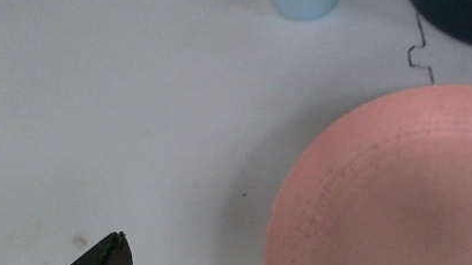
(1) For the pink plate @ (400, 208), what's the left/right correction for the gripper in inches? Roughly is fine. Return JSON. Positive means right.
Solution: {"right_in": 3}
(2) Still short of the pink plate @ (400, 208) after the jaws advance 4 inches straight ahead? Return JSON.
Solution: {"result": true}
